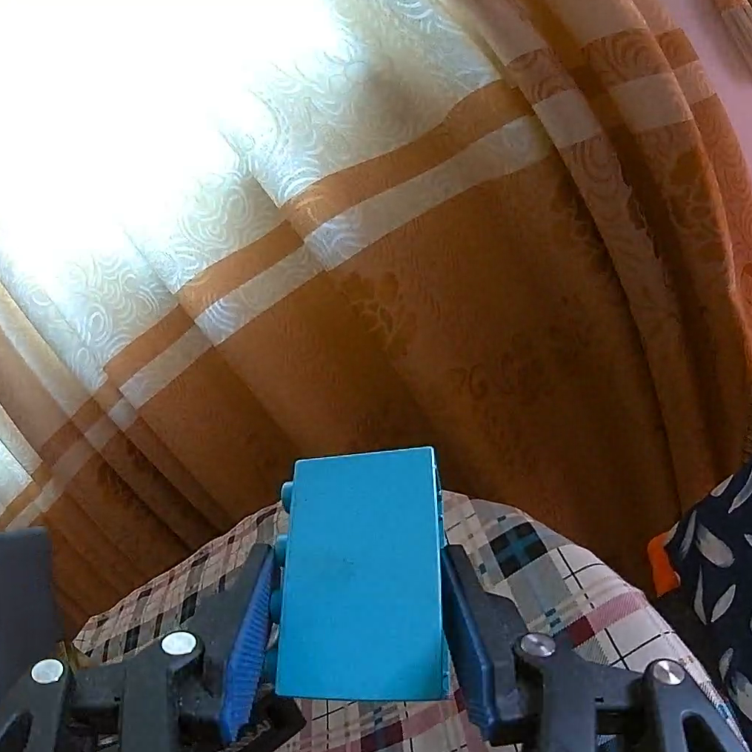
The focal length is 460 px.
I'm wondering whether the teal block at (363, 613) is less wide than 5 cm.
yes
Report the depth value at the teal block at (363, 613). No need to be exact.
I'd say 10 cm.
